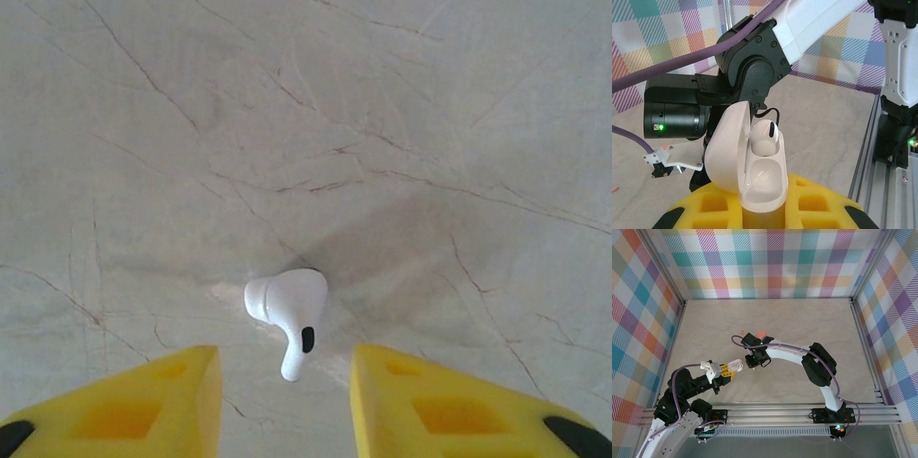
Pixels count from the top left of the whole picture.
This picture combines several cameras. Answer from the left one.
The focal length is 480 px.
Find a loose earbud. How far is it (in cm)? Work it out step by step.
Location: (285, 304)
Edges: (280, 273), (302, 361)
Size in pixels = √((302 − 280)² + (361 − 273)²) = 91 px
True size ≈ 2.3 cm
Depth = focal length × true size / size in pixels = 480 × 2.3 / 91 = 12.1 cm
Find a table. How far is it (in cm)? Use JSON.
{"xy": [259, 79], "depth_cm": 12.0}
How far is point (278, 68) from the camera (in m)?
0.119
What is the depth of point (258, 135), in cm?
12.3
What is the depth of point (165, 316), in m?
0.138
